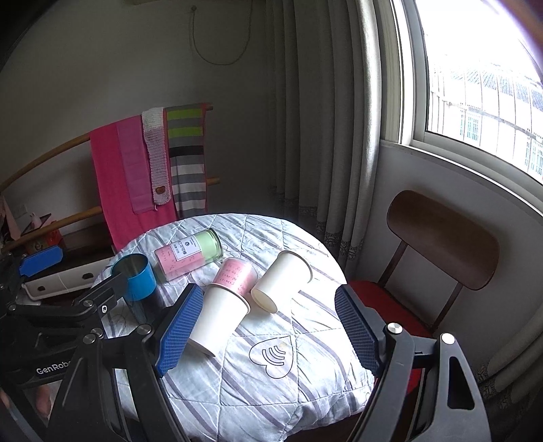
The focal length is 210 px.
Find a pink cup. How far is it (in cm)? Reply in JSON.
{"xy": [236, 275], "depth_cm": 31.7}
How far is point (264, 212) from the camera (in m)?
1.686
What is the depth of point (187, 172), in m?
1.088
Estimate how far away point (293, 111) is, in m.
1.017
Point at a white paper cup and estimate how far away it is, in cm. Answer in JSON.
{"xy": [289, 272], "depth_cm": 31.2}
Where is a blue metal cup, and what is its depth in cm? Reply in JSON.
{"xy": [134, 266], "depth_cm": 27.1}
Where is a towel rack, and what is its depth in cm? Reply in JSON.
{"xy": [91, 212], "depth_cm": 90.7}
